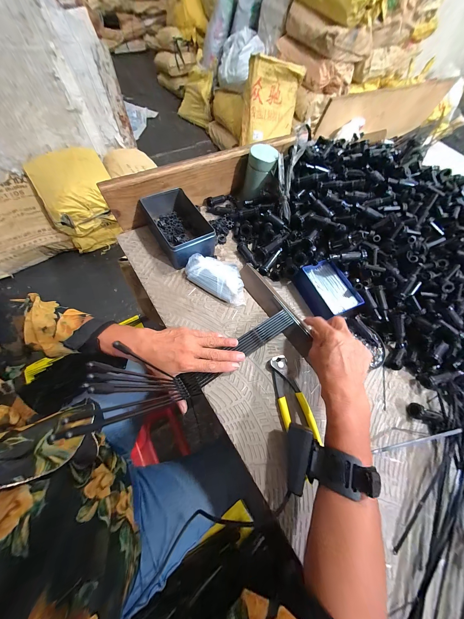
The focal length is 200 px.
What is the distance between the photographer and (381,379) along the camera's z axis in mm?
353

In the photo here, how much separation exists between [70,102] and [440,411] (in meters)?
2.082

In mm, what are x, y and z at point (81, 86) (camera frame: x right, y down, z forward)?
(-875, -1298, 1145)

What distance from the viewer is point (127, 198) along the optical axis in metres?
0.378

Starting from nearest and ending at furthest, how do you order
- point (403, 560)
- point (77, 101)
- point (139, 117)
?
point (403, 560) < point (77, 101) < point (139, 117)

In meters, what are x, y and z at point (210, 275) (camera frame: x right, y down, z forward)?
(-0.041, -0.066, 0.378)

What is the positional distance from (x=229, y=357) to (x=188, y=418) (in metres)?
0.842

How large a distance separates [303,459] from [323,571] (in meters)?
0.083

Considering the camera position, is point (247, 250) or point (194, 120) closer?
point (247, 250)

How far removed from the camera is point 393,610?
23.3cm

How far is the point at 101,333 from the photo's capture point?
0.291 metres

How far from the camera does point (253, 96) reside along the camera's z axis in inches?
54.91

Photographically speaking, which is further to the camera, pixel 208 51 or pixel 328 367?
pixel 208 51

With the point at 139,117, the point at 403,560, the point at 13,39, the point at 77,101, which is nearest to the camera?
the point at 403,560

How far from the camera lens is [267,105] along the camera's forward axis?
1.443 metres

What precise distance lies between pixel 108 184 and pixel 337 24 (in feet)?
6.317

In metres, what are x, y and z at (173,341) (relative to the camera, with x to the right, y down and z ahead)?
(-0.092, 0.050, 0.308)

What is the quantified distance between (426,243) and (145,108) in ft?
8.948

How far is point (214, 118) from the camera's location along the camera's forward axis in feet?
6.123

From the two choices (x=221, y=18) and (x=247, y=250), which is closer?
(x=247, y=250)

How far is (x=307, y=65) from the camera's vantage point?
1.327 m

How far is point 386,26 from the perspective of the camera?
1287 millimetres

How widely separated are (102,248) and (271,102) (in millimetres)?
1592
